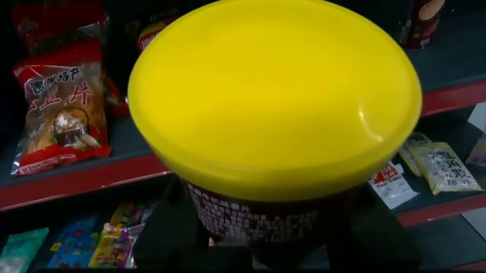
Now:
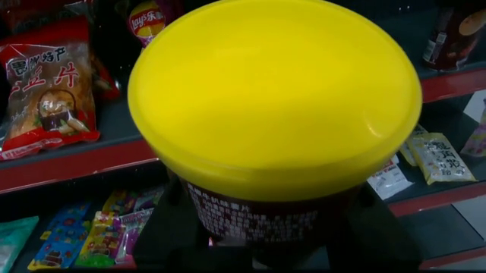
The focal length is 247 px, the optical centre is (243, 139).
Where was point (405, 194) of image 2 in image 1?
[411, 204]
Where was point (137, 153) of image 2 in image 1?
[146, 167]
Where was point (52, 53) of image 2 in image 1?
[67, 73]
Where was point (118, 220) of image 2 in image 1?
[126, 231]
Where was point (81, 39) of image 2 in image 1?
[94, 59]
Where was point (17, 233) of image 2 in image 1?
[28, 245]
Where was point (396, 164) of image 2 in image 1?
[401, 174]
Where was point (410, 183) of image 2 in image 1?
[416, 193]
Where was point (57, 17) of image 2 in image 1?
[72, 39]
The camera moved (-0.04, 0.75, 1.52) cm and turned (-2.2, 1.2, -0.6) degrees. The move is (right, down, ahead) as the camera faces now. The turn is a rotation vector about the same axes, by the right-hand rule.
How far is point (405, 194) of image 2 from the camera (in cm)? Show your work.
Match in image 1: (411, 204)
Lens distortion: small
With the camera's turn undone = (411, 204) rotated by (2.2, -1.2, 0.6) degrees = (401, 195)
Disparity in x = 401 - 405 = -4 px, too small to triangulate
Estimated depth ~ 70.2 cm
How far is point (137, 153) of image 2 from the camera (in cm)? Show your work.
Match in image 1: (146, 167)
Lens distortion: small
With the camera's turn undone = (146, 167) rotated by (2.2, -1.2, 0.6) degrees = (140, 157)
Disparity in y = 157 - 153 = 4 px, too small to triangulate
Estimated depth ~ 38.4 cm
